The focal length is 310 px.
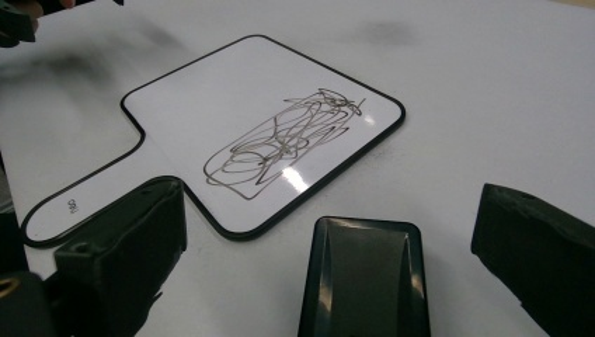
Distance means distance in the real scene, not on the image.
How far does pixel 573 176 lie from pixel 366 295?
0.15m

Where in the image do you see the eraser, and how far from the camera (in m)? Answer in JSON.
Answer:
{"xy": [365, 277], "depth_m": 0.127}

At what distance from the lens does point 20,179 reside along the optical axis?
22.8 centimetres

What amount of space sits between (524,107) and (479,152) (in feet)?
0.21

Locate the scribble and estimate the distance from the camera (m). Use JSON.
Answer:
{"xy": [284, 143], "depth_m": 0.215}

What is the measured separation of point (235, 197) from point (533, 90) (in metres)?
0.24

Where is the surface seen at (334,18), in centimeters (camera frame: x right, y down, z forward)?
(4.3, -17.0, 34.6)

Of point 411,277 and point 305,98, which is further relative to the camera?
point 305,98

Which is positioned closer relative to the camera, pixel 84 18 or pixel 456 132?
pixel 456 132

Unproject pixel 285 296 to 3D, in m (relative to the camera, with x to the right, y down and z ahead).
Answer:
(-0.006, 0.063, 0.150)

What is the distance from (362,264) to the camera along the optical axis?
13.0cm

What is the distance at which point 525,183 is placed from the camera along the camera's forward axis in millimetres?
177

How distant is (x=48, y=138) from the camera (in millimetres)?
258

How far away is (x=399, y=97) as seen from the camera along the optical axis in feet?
0.79

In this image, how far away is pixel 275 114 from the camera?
0.783 feet

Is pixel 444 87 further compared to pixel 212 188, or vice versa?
pixel 444 87

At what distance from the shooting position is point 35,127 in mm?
270

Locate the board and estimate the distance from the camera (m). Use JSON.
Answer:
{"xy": [232, 120], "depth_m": 0.241}

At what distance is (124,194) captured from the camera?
20.2cm

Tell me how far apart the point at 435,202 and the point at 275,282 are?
101mm
